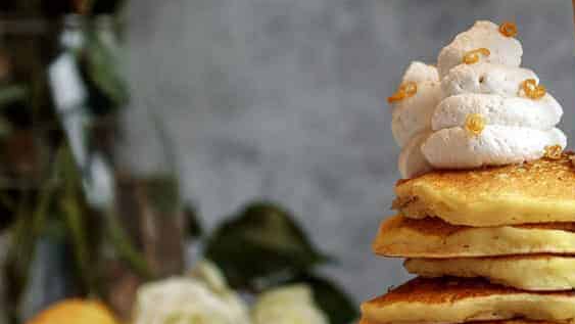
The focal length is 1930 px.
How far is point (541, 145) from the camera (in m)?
0.646
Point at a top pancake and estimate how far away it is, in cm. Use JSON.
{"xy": [513, 235], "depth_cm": 59.8}
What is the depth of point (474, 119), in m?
0.633
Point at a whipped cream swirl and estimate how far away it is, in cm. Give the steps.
Position in the image: (474, 106)
Edge pixels: (392, 128), (542, 88)
Apparent span = √((542 − 392)² + (128 − 88)²) = 155 px
True span ≈ 5.2 cm
Distance from the camera = focal length × true span / apparent span = 1930 × 5.2 / 155 = 64.7 cm
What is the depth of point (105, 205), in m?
0.908
